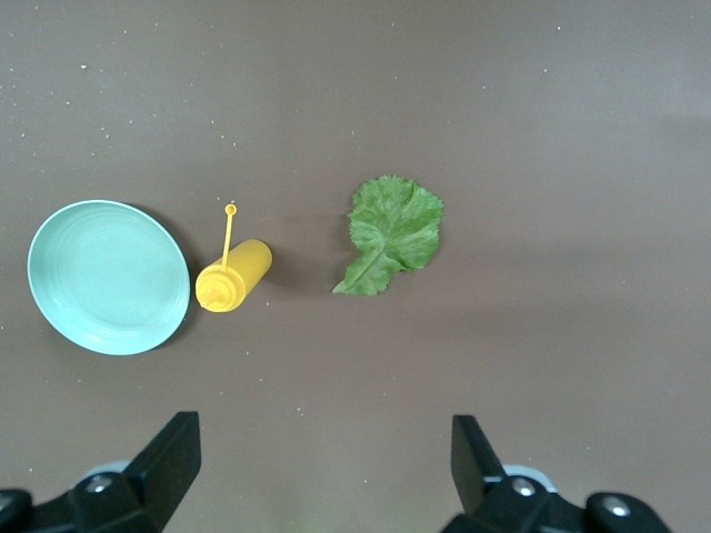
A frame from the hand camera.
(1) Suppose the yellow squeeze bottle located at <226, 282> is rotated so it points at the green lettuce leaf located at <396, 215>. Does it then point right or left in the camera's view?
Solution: Right
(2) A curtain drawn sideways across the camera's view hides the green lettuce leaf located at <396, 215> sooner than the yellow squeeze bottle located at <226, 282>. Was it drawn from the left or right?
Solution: Right
